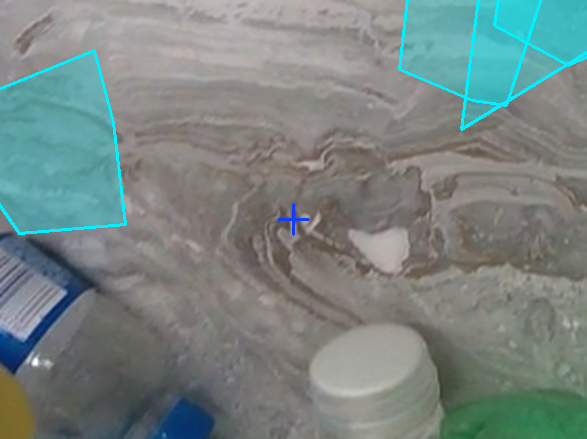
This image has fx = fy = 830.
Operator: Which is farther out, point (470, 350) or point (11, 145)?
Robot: Point (11, 145), it's more distant.
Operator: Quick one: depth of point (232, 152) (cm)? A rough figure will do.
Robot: The depth is 29 centimetres.
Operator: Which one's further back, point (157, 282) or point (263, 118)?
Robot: Point (157, 282) is farther.
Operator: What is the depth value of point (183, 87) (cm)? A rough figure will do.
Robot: Point (183, 87) sits about 28 centimetres away.
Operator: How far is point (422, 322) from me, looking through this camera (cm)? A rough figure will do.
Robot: I'd say 29 centimetres.
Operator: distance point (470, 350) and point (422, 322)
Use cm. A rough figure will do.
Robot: I'd say 2 centimetres.
